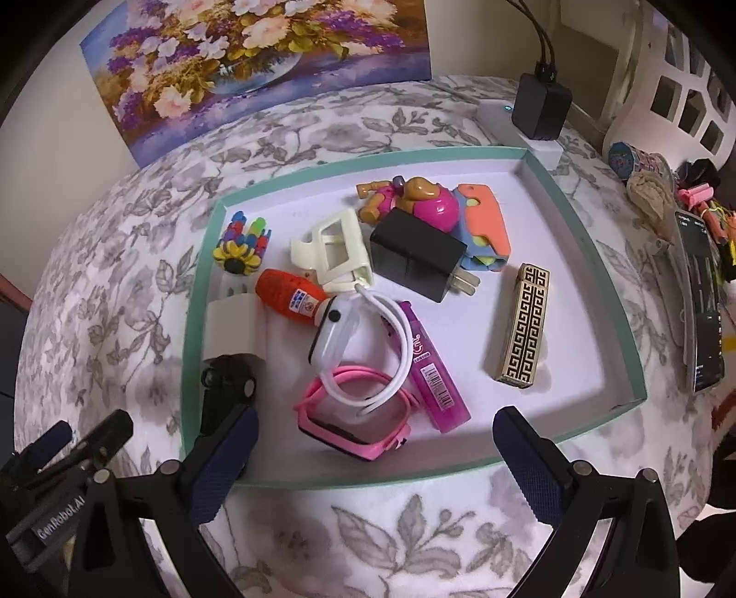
How distant is point 422,114 from point 504,157? Give it in centimeters. Tell me briefly. roughly 13.1 cm
distance camera point 465,517
Give it in centimeters. Tell me briefly. It's 13.0 cm away.
How much distance separates the camera from point 376,152? Give it in centimeters. Tell me briefly. I'd estimate 25.2 cm.
Report the point-to-point distance between point 595,375 and point 558,290. Give it in centimeters. Tell me briefly. Estimated: 6.7 cm.
